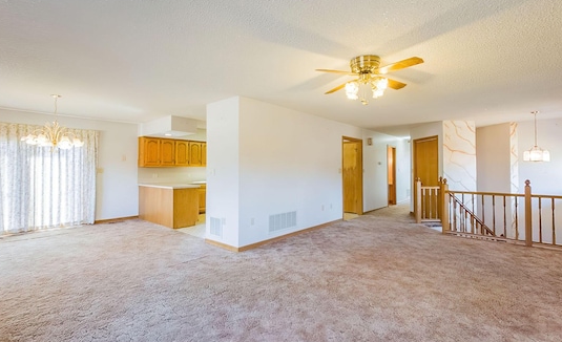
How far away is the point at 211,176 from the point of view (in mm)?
4464

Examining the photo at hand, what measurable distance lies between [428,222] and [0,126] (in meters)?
8.86

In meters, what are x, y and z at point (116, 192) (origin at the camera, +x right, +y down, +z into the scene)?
(-4.02, 0.52, 6.54)

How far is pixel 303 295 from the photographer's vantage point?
264cm

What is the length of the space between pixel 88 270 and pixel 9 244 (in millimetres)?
2356

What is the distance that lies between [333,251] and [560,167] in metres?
6.12

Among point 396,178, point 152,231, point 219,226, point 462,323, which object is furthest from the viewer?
point 396,178

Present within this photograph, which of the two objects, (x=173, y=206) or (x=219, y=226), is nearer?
(x=219, y=226)

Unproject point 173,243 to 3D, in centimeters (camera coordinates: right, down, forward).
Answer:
(-180, 123, 453)

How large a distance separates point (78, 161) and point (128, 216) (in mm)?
1754

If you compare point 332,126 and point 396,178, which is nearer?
point 332,126

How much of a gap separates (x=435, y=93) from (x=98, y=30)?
406 cm

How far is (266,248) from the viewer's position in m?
4.19

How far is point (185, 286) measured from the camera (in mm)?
2871

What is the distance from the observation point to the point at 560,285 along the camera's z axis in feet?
8.92

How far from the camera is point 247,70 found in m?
2.91

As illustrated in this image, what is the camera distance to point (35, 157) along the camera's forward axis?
212 inches

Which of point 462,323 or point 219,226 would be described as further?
point 219,226

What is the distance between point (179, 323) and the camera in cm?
221

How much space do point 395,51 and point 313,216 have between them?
3.69m

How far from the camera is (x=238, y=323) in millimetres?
2189

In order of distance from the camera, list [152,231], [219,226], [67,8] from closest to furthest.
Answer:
[67,8], [219,226], [152,231]

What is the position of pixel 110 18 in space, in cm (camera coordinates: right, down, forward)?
(-123, -111, 190)
